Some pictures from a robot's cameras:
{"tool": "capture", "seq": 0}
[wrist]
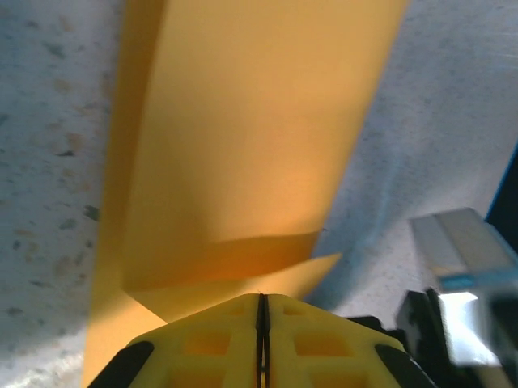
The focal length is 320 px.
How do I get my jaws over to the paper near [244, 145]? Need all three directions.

Approximately 1 centimetre to the left, 4 centimetres up and 3 centimetres forward.

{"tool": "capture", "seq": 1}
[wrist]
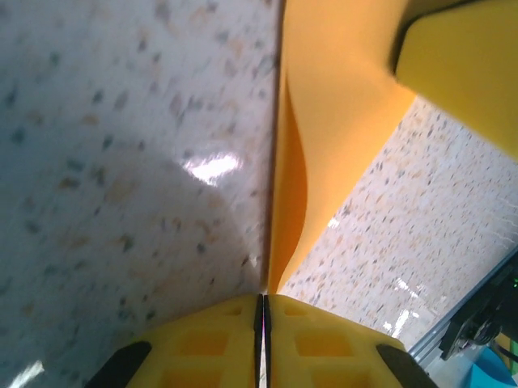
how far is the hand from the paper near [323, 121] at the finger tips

Around 6 centimetres to the paper near [323, 121].

